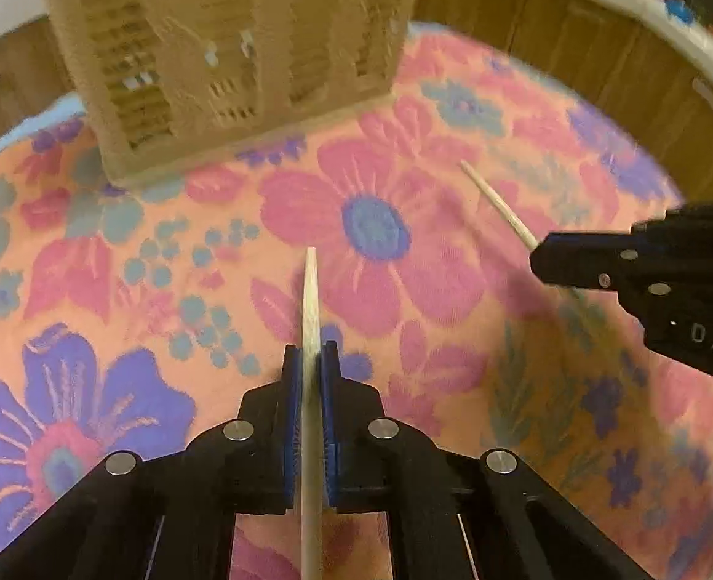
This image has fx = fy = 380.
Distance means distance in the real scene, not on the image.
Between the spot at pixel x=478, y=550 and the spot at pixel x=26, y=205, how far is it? 24.9 cm
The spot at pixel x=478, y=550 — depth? 6.2 cm
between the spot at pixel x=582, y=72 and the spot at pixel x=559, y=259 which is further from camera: The spot at pixel x=582, y=72
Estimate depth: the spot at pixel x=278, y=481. 6.9 cm
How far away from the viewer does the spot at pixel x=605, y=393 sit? 15.3 cm
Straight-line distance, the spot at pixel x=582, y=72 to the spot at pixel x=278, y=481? 96.0 cm
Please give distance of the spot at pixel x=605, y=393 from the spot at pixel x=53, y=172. 32.4 cm
